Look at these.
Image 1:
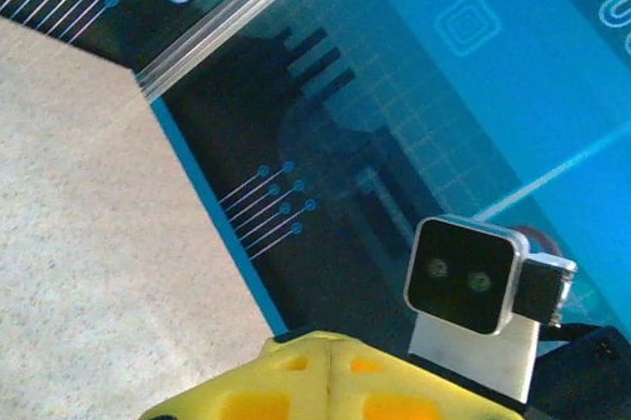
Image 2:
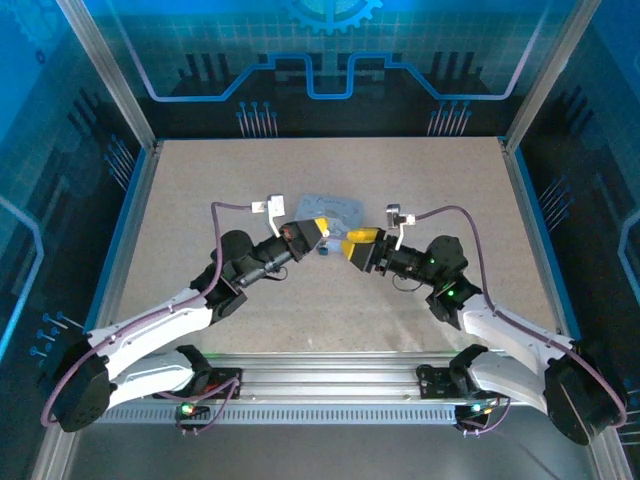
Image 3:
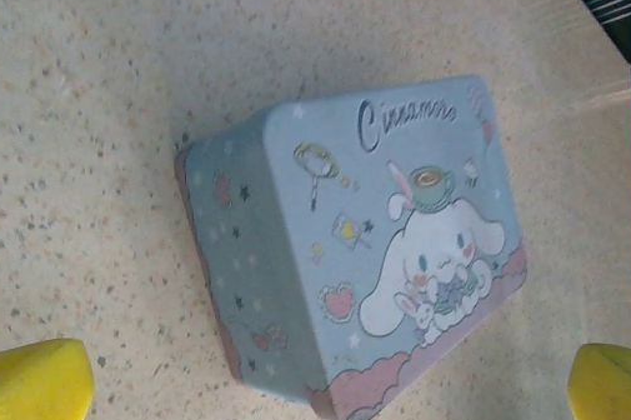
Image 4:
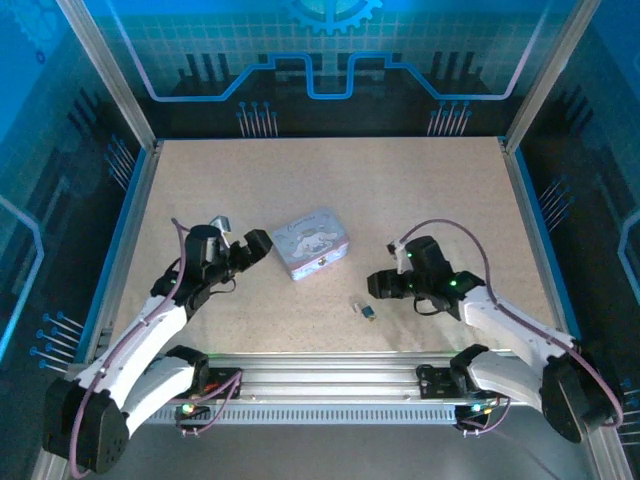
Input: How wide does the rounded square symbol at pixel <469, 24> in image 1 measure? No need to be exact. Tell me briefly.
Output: Close to 76 mm.
